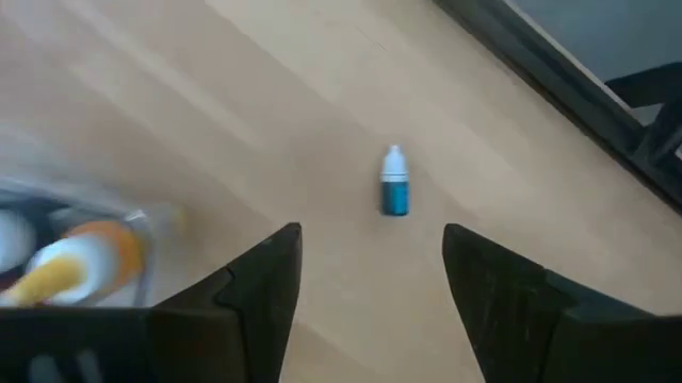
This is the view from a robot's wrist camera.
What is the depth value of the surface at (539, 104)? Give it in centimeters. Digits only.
25.0

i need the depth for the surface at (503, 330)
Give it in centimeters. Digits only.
7.5

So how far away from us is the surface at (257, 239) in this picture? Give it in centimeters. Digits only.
24.3

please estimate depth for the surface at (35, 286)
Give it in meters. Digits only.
0.130

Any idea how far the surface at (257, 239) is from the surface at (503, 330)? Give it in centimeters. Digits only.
19.2

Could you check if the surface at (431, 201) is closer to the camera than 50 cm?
Yes

